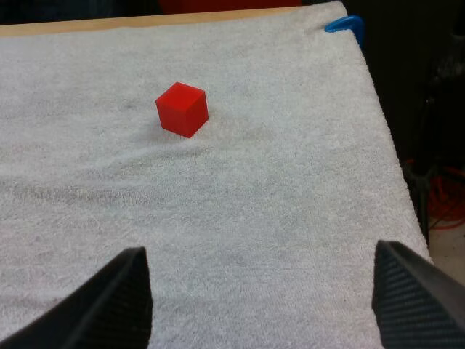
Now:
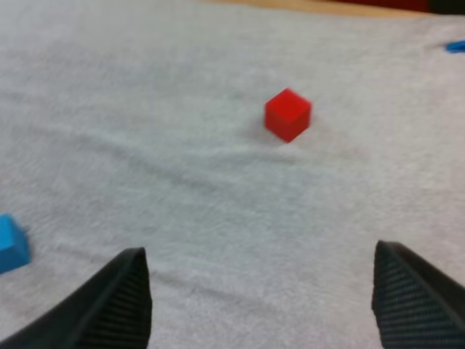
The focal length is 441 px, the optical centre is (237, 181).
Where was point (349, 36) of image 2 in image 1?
[232, 36]
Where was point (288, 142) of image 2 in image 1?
[190, 136]
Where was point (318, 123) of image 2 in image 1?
[217, 113]
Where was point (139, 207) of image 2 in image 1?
[30, 235]
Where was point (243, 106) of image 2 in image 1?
[137, 113]
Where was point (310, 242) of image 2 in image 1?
[229, 224]
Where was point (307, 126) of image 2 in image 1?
[207, 118]
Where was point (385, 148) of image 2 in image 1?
[287, 122]
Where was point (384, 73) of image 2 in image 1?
[272, 59]
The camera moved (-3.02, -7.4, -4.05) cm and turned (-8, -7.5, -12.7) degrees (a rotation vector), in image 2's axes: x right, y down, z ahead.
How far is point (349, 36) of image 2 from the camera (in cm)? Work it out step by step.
Same point in image 1: (232, 36)
Lens distortion: small
With the camera's turn undone = (232, 36) rotated by (8, 7.5, 12.7) degrees = (333, -29)
Parallax in y = -29 − 36 = -65 px
Pixels from centre = -29 − 181 = -210 px
Depth = (focal length × move down − pixels from centre × move ahead) / parallax = (441 × (-7.4) − (-210) × (-4.05)) / (-65) = (-3263.4 − 850.5) / (-65) = -4113.9 / (-65) = 63.3 cm
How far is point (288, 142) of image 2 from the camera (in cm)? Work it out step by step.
Same point in image 1: (190, 136)
Lens distortion: small
With the camera's turn undone = (190, 136) rotated by (8, 7.5, 12.7) degrees = (265, 70)
Parallax in y = 70 − 142 = -72 px
Pixels from centre = 70 − 181 = -111 px
Depth = (focal length × move down − pixels from centre × move ahead) / parallax = (441 × (-7.4) − (-111) × (-4.05)) / (-72) = (-3263.4 − 449.55) / (-72) = -3712.95 / (-72) = 51.6 cm
